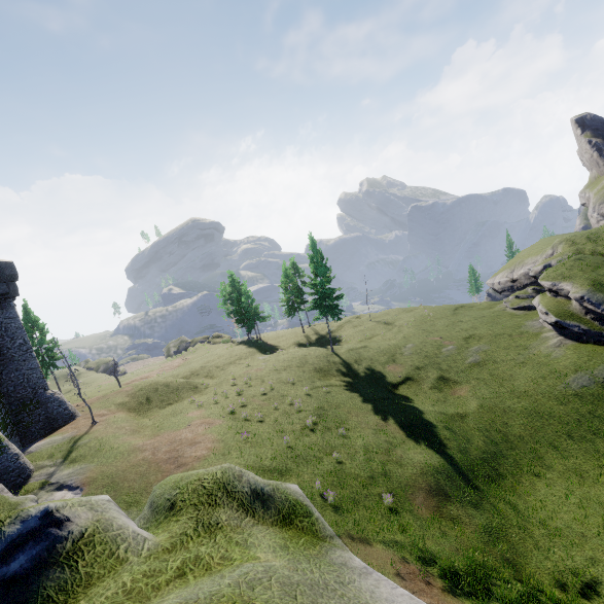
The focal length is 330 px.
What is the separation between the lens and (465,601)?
41.0 feet

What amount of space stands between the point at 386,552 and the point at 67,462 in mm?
22551

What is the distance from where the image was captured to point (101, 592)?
2.12m

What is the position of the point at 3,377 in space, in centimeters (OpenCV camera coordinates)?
(-2615, 669, 2970)

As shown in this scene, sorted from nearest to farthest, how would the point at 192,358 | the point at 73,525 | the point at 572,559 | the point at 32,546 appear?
the point at 32,546
the point at 73,525
the point at 572,559
the point at 192,358

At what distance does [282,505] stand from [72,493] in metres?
24.1

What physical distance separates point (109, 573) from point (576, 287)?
40.1 meters

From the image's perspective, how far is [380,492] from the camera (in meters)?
19.0

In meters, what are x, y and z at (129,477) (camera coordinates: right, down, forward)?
(-10.89, 11.18, 20.95)

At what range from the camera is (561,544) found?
16.1m

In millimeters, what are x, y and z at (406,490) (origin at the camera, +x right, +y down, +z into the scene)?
(6342, 11379, 19348)

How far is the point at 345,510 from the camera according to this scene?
1712cm

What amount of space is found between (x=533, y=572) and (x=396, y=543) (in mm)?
6807

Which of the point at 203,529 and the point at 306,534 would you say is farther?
the point at 306,534

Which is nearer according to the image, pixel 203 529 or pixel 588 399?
pixel 203 529

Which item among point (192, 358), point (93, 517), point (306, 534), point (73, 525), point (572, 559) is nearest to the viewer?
point (73, 525)

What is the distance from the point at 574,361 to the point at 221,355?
1633 inches

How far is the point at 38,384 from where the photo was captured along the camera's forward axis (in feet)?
103

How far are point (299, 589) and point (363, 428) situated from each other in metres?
25.7

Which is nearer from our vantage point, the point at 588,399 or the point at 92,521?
the point at 92,521

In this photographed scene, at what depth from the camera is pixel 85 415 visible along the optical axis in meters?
32.0

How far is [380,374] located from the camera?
116 feet

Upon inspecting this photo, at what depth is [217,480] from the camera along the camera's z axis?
139 inches
